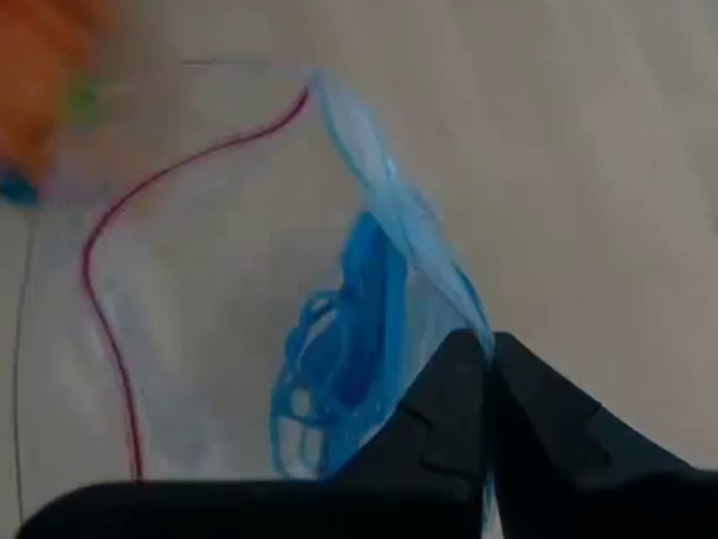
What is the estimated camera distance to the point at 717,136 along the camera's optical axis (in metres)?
0.275

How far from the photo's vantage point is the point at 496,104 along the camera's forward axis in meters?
0.272

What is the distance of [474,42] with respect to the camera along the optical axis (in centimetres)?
27.4

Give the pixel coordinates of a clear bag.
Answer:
(226, 266)

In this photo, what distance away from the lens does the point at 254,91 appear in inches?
10.58

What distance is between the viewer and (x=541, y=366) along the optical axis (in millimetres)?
82

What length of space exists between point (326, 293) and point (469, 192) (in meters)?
0.080

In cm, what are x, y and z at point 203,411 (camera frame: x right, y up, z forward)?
(-6.5, -6.0, 25.9)

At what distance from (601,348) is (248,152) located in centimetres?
18.5

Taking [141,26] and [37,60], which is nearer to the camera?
[37,60]

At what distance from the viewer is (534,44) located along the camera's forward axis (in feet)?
0.903

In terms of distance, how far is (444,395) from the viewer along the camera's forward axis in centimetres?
7.4

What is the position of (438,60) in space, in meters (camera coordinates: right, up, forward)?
(0.038, 0.099, 0.273)

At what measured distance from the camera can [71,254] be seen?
0.261 meters

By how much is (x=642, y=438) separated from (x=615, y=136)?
24.8 centimetres

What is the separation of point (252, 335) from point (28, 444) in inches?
3.89

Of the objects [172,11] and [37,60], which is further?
[172,11]
